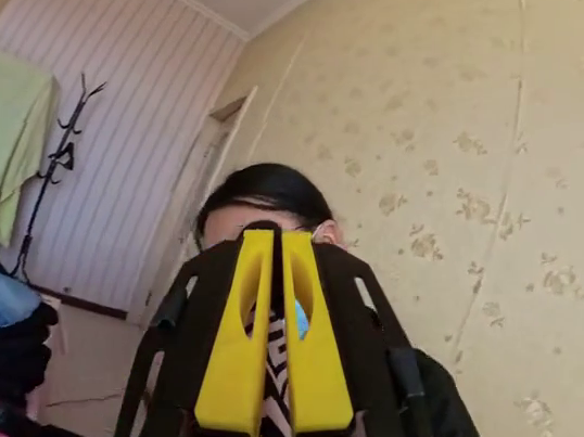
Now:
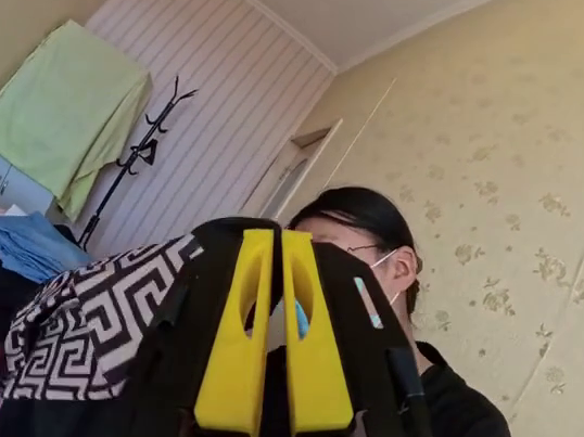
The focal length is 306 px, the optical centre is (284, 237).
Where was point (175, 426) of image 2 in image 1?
on the gripper
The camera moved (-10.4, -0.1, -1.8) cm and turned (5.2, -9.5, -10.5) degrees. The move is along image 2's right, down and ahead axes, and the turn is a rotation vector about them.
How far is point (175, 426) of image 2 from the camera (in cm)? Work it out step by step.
Same point in image 1: it moves with the camera, so can't triangulate
Depth by eye ≈ 5.8 cm
